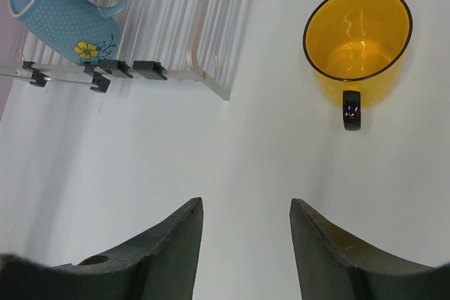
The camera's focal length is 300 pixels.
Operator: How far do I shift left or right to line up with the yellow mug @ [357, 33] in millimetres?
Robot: Right 114 millimeters.
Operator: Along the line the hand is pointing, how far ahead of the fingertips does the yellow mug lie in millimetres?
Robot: About 222 millimeters.
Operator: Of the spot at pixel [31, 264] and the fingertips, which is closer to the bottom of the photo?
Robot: The spot at pixel [31, 264].
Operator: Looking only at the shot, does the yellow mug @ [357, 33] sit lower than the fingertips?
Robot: No.
